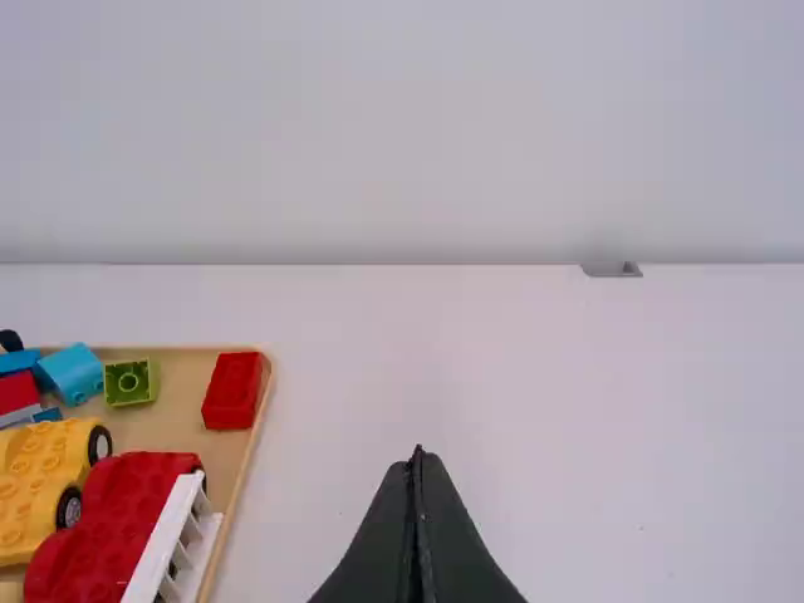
The lateral correction needed for the block at (x=230, y=402) is to the left.
To line up with the tan tray at (x=168, y=423), the gripper must shift left.
In the pointing direction, the distance still to close between the jaws and the tan tray at (x=168, y=423) is 20.9 centimetres.
